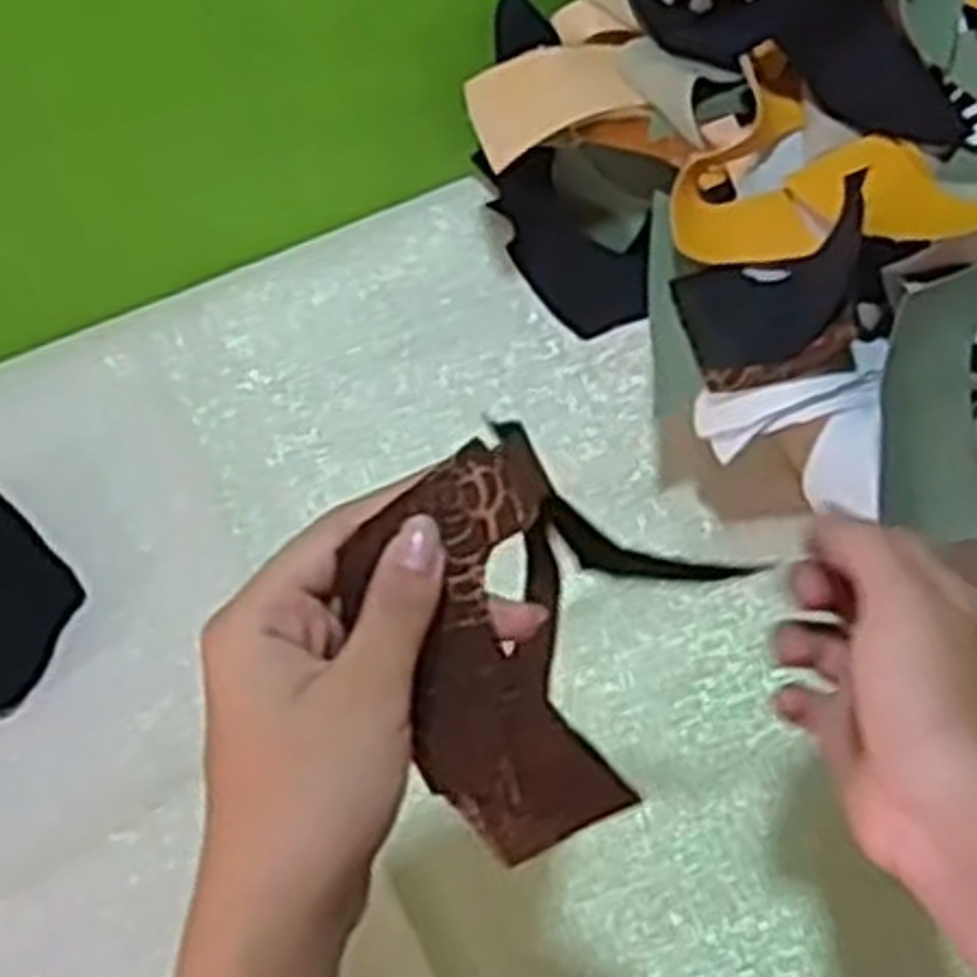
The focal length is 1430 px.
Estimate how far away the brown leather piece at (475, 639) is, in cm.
41.2
